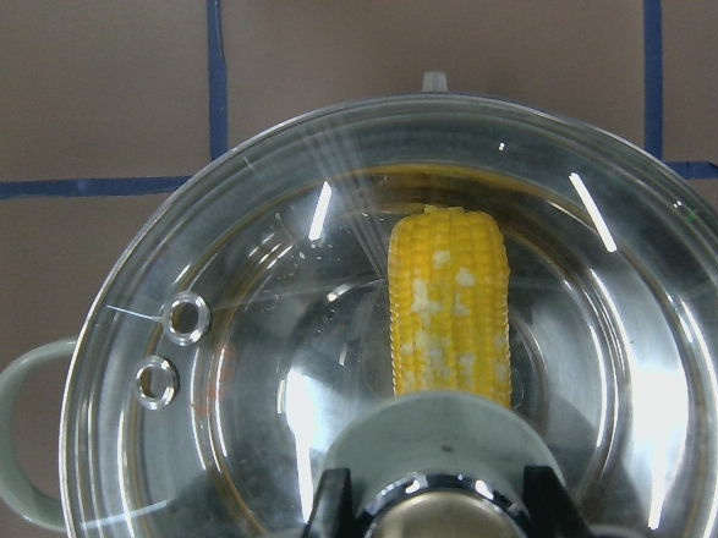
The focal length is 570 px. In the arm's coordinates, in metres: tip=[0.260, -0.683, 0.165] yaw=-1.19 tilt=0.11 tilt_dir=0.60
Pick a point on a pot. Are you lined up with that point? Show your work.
Pot: at (233, 347)
Going straight down, the gripper lands at: (437, 502)
Offset right in the picture ≈ -0.083 m
Offset up in the picture ≈ 0.038 m
Picture right, in the arm's axes = (cos(yaw), sin(yaw)) = (cos(-1.19), sin(-1.19)) = (0.372, -0.928)
Picture up, in the arm's axes = (-sin(yaw), cos(yaw)) = (0.928, 0.372)
Move = offset right * picture right + offset up * picture up = -0.083 * (0.372, -0.928) + 0.038 * (0.928, 0.372) = (0.004, 0.091) m
New position = tip + move = (0.260, -0.683) + (0.004, 0.091) = (0.264, -0.592) m
Length of the move = sqrt(0.004^2 + 0.091^2) = 0.091 m
Lined up (within 0.02 m)? 0.091 >= 0.02, so no
